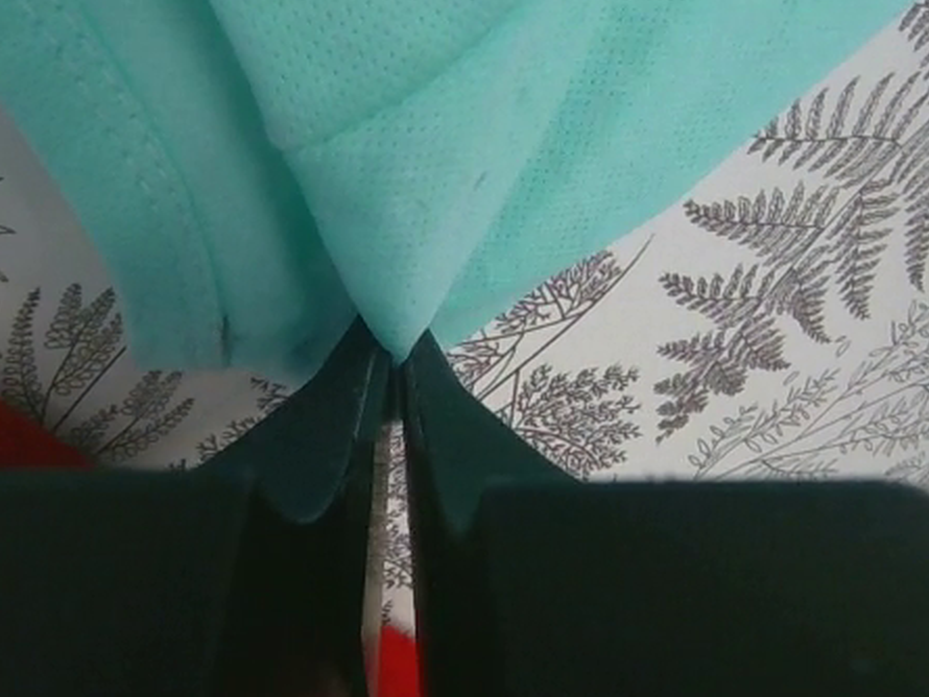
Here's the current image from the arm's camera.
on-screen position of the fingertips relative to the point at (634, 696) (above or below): Above.
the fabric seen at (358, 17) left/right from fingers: Left 0.4 centimetres.
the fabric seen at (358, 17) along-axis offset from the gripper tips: 0.6 centimetres.
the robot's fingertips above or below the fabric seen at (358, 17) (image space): Below.
